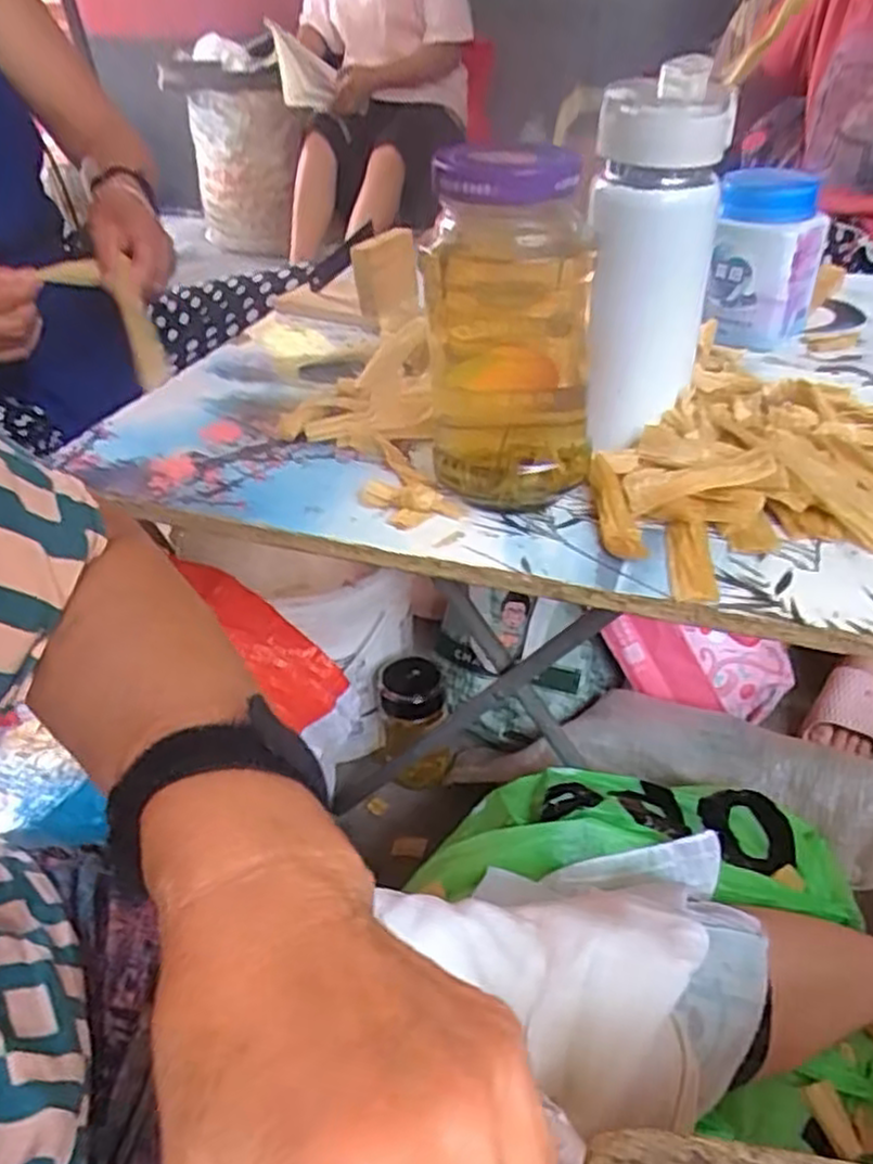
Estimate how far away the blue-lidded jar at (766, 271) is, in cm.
65.4
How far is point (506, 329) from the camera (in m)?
0.397
